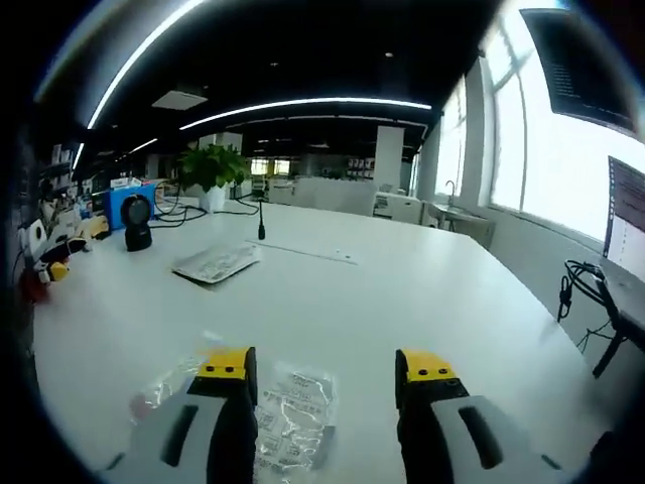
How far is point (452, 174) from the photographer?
260.6 cm

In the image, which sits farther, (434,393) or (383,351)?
(383,351)

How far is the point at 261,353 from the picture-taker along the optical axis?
0.189m

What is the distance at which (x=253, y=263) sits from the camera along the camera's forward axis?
38.7 centimetres

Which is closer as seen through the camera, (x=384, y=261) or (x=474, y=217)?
(x=384, y=261)

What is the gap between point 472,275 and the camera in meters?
0.435

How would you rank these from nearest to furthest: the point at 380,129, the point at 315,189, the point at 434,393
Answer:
the point at 434,393 < the point at 315,189 < the point at 380,129

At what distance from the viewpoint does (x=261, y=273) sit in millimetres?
355

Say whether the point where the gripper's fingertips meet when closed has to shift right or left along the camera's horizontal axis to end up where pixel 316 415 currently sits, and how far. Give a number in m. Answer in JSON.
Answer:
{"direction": "left", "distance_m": 0.025}

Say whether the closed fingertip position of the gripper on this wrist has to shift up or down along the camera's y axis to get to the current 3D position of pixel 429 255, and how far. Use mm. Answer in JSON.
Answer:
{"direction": "up", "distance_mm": 37}

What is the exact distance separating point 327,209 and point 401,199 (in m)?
2.057

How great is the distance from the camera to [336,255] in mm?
471

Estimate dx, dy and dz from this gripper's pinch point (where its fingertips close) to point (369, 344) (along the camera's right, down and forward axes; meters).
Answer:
(0.027, 0.052, 0.094)

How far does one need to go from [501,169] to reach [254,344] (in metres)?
1.975

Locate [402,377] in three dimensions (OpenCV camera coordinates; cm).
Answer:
(3.0, 5.8, 8.0)

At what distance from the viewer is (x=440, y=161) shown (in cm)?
330.0

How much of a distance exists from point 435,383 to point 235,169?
96.8cm

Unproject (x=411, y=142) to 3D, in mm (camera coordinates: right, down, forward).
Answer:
(2073, -2867, 5006)

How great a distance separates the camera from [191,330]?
196mm

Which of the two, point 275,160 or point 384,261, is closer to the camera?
point 384,261

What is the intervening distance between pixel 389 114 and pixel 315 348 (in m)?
5.063

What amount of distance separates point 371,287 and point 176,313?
0.984ft

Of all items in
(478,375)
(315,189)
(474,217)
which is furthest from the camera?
(474,217)

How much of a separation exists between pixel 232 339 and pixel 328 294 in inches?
6.18

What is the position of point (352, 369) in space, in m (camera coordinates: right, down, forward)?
(0.017, 0.117, 0.184)

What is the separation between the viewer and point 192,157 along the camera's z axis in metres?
0.710

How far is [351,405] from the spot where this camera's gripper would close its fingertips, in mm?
78
